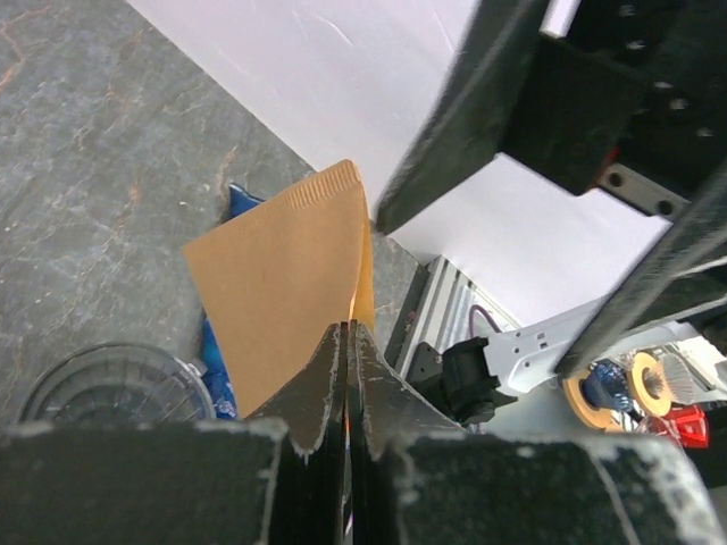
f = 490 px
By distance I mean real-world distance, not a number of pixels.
Pixel (55, 212) lies at a distance from pixel (258, 134) of about 33.2 cm.
In the comparison between pixel (27, 357) and pixel (182, 386), the closer to the camera is pixel (182, 386).
Seen from the camera, pixel (569, 229) lies at a depth of 76.8 cm.
When pixel (511, 383) and pixel (258, 134) are compared by distance to the camera, the closer is pixel (511, 383).
Relative to the camera, pixel (120, 84) sits at a depth of 61.8 cm.
Pixel (120, 84) and pixel (182, 386) are 48.1 cm apart.
Between pixel (27, 357) and pixel (511, 383), the distance is 46.0 cm.
The distance from the camera to pixel (55, 212) is 48.2 cm.
